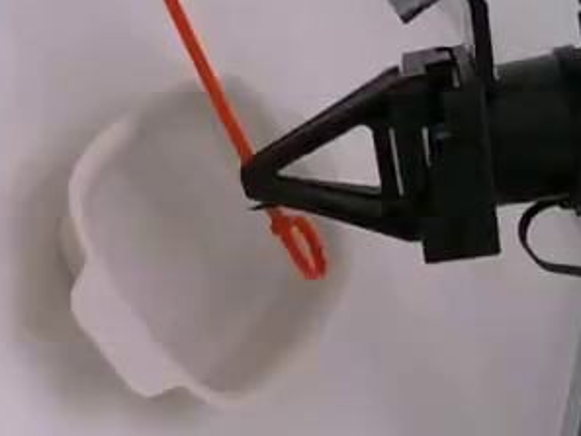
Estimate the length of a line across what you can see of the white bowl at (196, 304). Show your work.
True size ≈ 14.4 cm
Edge pixels: (85, 153), (287, 363)
Size in pixels = sqrt((287 - 85)^2 + (363 - 153)^2) = 291 px
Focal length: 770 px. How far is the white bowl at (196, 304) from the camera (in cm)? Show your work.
Depth = focal length * true size / size in pixels = 770 * 14.4 / 291 = 38.1 cm
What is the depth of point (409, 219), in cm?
30.7
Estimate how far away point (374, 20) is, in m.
0.712
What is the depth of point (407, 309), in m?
0.563
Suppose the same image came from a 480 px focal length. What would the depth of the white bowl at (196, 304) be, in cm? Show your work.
Depth = focal length * true size / size in pixels = 480 * 14.4 / 291 = 23.8 cm
